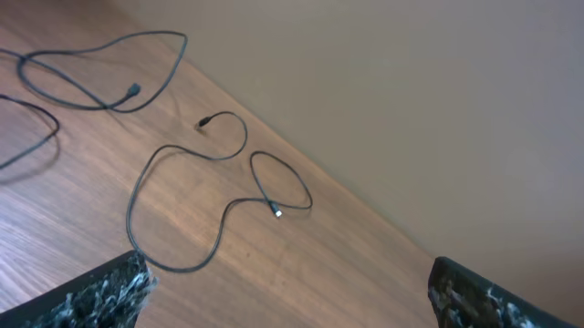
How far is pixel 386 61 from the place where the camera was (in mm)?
587

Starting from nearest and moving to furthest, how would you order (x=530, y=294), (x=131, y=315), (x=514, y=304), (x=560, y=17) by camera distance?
(x=514, y=304) < (x=131, y=315) < (x=560, y=17) < (x=530, y=294)

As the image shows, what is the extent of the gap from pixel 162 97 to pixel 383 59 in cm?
42.7

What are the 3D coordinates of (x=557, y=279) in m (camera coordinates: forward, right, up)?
(0.728, 0.657, -0.285)

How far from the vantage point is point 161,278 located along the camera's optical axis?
0.315 meters

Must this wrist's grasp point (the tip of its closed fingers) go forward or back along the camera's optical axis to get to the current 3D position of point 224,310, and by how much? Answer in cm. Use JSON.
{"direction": "forward", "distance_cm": 23.8}

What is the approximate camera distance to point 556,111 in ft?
1.838

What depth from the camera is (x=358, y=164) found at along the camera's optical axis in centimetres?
70.6

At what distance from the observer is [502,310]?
0.065 metres

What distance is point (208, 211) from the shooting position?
41.6 centimetres

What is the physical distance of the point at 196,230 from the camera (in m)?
0.383

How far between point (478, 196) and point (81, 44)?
846mm

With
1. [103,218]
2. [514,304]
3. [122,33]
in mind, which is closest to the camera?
[514,304]

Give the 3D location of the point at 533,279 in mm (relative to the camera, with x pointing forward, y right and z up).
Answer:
(743, 611, -291)

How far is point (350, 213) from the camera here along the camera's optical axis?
66.2 centimetres

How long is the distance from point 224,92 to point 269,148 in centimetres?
17.3

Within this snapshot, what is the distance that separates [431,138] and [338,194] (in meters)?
0.236

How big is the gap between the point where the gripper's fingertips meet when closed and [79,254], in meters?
0.281

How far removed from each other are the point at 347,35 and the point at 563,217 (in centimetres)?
62.5

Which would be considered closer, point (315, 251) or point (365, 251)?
point (315, 251)

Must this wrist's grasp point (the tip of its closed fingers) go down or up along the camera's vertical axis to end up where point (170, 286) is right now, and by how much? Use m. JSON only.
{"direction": "down", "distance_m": 0.097}

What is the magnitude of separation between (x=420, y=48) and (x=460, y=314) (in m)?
0.585

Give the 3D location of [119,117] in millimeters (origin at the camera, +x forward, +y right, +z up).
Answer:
(429, -252, 68)

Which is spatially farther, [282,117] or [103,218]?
[282,117]

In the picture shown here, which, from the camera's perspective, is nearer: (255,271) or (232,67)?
(255,271)

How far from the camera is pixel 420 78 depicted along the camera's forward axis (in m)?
0.589

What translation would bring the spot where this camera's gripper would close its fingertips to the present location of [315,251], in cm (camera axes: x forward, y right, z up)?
(40.6, 3.9, -11.3)
